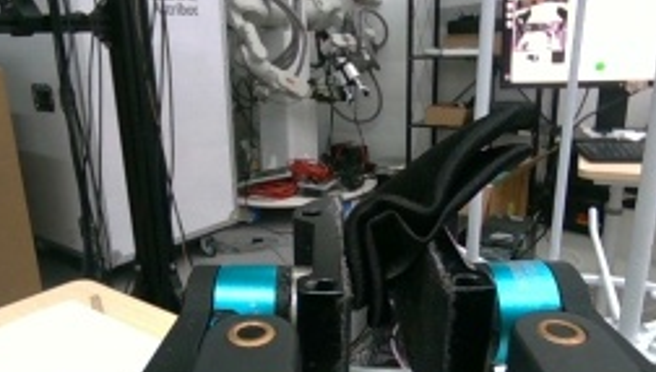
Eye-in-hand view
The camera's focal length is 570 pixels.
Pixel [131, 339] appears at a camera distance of 0.58m.
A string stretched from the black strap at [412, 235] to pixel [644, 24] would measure 1.61m.
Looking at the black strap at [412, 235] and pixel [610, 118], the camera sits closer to the black strap at [412, 235].
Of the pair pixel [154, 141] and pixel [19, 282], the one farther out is pixel [19, 282].
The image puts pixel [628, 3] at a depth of 1.45m.
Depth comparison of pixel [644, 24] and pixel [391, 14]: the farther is pixel [391, 14].
